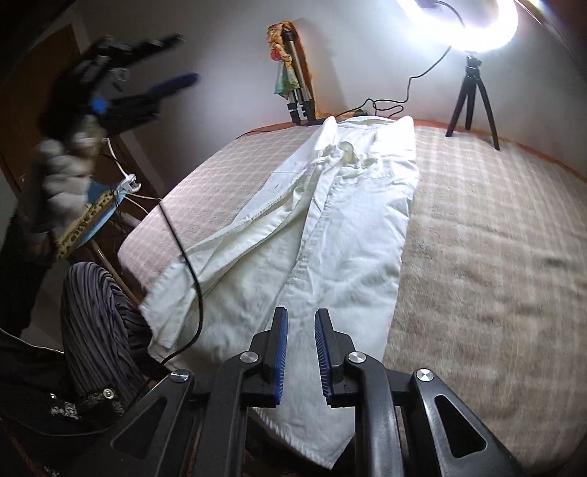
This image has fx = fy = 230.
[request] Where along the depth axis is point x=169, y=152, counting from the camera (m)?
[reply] 1.147 m
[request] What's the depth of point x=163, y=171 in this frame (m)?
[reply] 1.370 m
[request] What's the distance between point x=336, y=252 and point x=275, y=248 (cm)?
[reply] 6.9 cm
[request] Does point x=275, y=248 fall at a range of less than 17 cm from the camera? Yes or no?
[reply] No
